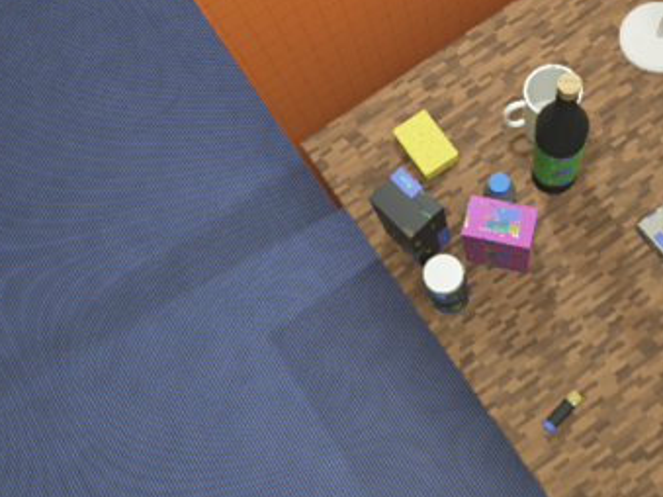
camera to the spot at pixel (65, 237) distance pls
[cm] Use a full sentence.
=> Along the camera's viewing axis, the spot at pixel (65, 237) is 202.3cm out.
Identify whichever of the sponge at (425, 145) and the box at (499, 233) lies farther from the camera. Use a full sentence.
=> Checking the sponge at (425, 145) against the box at (499, 233), the farther from the camera turns out to be the sponge.
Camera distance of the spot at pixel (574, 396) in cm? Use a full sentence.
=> In camera coordinates, the spot at pixel (574, 396) has a depth of 101.9cm.
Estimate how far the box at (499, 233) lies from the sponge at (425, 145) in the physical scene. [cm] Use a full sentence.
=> Measured in 3D, the distance from the sponge at (425, 145) to the box at (499, 233) is 25.2cm.
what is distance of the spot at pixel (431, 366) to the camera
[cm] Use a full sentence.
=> From the lens, the spot at pixel (431, 366) is about 169.6cm away.
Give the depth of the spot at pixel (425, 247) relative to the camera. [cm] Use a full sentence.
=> From the viewpoint of this photo, the spot at pixel (425, 247) is 108.1cm away.
